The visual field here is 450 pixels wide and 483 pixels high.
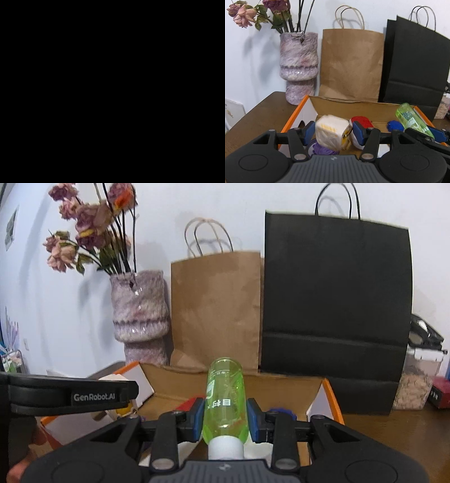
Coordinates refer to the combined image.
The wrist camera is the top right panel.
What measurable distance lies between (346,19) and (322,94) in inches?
11.20

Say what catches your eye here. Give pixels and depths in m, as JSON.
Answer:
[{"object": "orange-edged cardboard box", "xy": [295, 113], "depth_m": 0.221}, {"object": "worktop", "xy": [258, 115], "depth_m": 0.299}]

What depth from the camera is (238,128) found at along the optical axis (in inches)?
8.97

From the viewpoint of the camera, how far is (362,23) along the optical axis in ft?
1.174

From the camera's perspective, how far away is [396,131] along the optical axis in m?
0.092

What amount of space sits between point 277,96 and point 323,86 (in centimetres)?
19.6

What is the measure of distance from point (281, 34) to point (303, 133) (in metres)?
0.313

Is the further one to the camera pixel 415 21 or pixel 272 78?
pixel 272 78

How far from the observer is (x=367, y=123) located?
0.849 feet

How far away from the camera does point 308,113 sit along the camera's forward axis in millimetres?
279

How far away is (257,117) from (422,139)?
394 millimetres

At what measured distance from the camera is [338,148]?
0.445ft

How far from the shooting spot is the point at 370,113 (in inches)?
12.52

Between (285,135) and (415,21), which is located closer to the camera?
(285,135)

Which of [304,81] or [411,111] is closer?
[411,111]

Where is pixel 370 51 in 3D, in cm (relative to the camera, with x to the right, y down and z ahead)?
(10.2, -12.4, 33.5)

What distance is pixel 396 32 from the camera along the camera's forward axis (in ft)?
0.874

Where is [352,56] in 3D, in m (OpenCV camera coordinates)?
(0.048, -0.110, 0.349)
